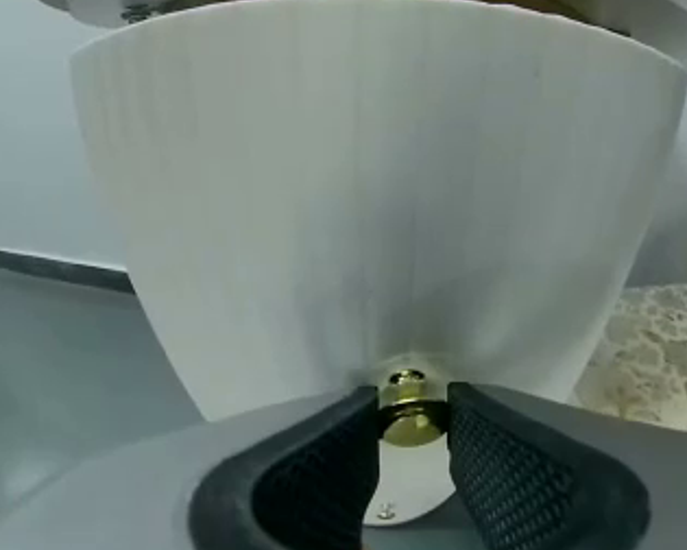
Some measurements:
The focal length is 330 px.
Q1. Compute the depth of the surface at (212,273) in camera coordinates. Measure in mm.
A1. 115

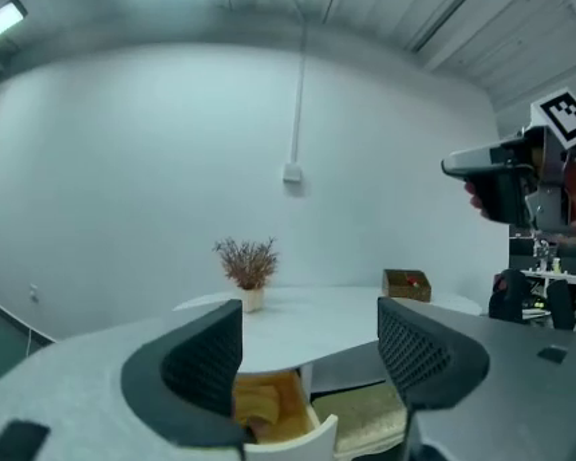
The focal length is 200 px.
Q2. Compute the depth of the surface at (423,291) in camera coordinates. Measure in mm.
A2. 762

